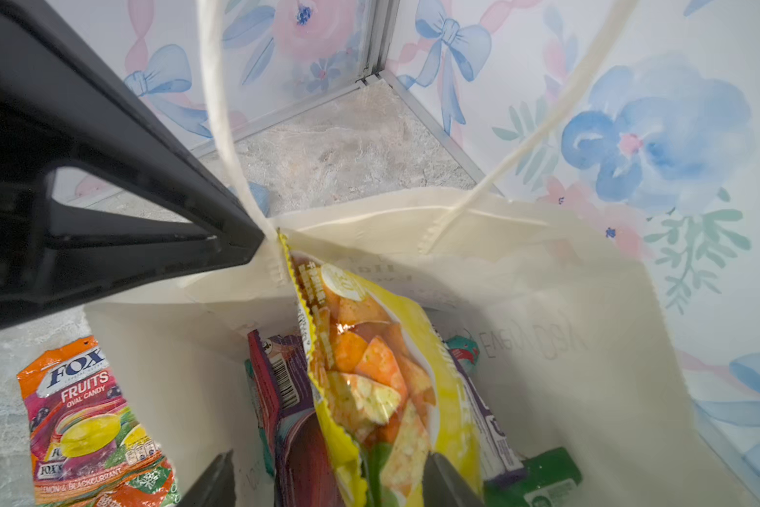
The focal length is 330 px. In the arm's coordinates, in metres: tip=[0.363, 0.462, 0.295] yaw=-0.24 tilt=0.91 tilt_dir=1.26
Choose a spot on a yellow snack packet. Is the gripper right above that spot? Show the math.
Yellow snack packet: pixel (384, 376)
Where the gripper would land: (332, 469)
Error right in the picture ≈ 0.018 m
Error up in the picture ≈ 0.029 m
Picture right, in the arm's axes = (cos(yaw), sin(yaw)) = (cos(-0.24), sin(-0.24)) = (0.971, -0.238)
Picture up, in the arm's axes = (-sin(yaw), cos(yaw)) = (0.238, 0.971)
Move = error right * picture right + error up * picture up = 0.018 * (0.971, -0.238) + 0.029 * (0.238, 0.971) = (0.024, 0.024) m
Goal = tip + move = (0.363, 0.462) + (0.024, 0.024) = (0.387, 0.486) m
Length of the move = sqrt(0.024^2 + 0.024^2) = 0.034 m
Lined up (within 0.02 m)? 0.034 >= 0.02, so no
